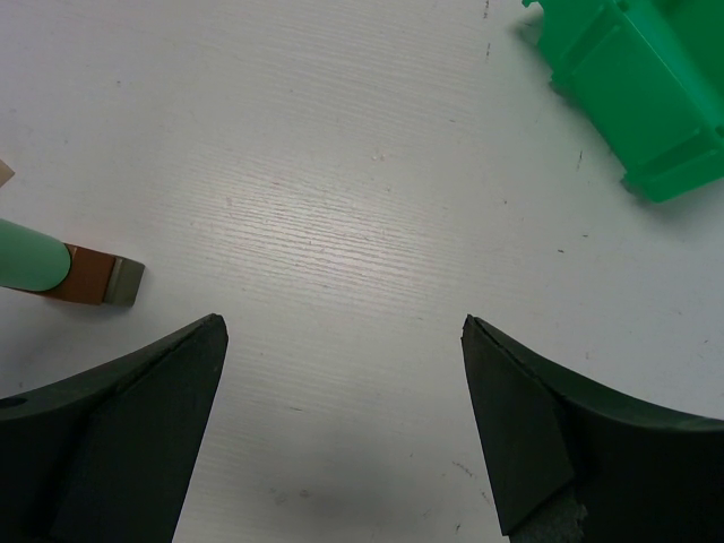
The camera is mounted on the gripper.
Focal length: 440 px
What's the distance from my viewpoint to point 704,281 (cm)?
That's 31.1 cm.
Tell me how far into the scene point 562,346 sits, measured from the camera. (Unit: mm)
Estimated at 298 mm.
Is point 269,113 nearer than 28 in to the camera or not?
yes
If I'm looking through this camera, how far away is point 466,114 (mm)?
Point 466,114 sits about 315 mm away.
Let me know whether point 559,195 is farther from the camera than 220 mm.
yes
